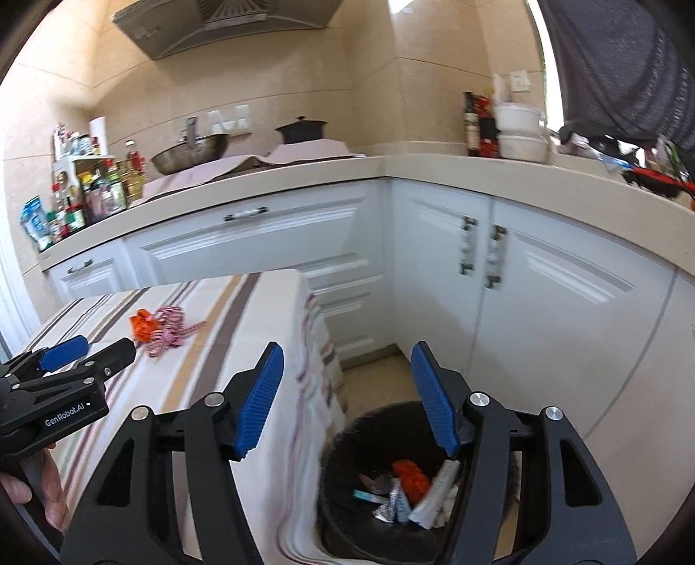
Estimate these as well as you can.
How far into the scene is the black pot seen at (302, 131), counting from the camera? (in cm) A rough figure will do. 85cm
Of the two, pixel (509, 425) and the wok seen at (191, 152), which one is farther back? The wok seen at (191, 152)
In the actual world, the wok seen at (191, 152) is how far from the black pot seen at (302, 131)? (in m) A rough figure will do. 0.40m
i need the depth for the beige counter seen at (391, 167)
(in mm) 684mm
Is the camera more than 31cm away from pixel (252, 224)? Yes
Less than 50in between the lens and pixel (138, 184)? Yes
